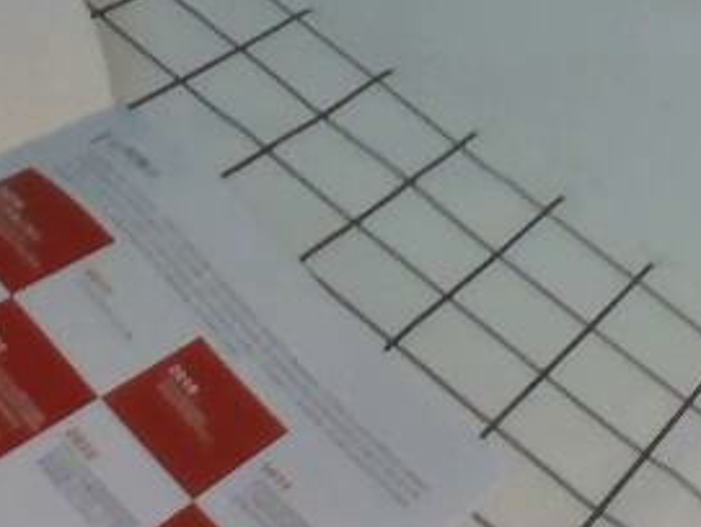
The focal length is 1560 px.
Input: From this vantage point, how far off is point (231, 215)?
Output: 0.594 m
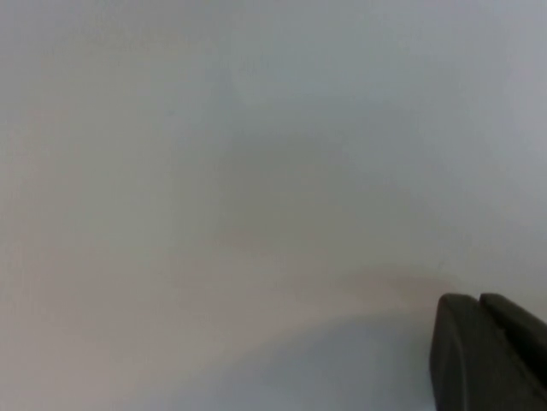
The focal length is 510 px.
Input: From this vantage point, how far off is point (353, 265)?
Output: 0.147 m
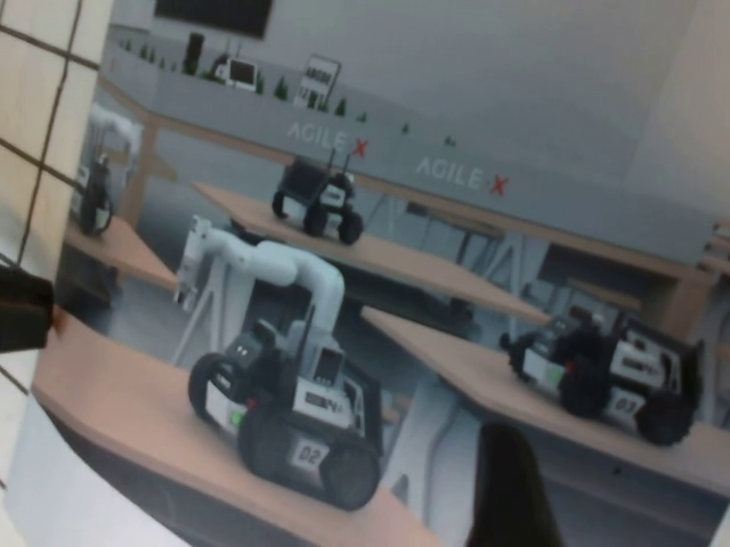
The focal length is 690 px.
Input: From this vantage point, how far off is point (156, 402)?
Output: 0.207 m
